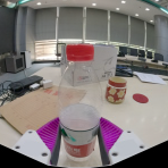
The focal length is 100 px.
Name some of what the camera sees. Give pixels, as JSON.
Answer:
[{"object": "desk", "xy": [162, 106]}]

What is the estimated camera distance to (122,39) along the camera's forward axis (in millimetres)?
4991

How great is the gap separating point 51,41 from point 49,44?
8.50 inches

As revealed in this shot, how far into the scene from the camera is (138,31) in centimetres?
484.1

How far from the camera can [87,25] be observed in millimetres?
4548

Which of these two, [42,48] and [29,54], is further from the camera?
[42,48]

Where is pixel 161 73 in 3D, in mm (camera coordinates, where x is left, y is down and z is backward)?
(-3172, -382, -3057)

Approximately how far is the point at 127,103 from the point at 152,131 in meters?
0.18

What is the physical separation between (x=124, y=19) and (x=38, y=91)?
20.086 feet

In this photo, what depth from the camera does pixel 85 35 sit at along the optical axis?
15.622ft

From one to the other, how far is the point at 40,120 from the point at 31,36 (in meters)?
5.03

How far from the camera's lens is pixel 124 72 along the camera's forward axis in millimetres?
757

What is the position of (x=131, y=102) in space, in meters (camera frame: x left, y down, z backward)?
(-0.211, 0.086, -0.404)

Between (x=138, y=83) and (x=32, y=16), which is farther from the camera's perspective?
(x=32, y=16)

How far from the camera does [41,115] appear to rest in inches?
11.90

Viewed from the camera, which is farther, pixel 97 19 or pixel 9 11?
pixel 97 19

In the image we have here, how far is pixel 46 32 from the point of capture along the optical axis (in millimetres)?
4408

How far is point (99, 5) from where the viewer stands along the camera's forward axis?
3.60 meters
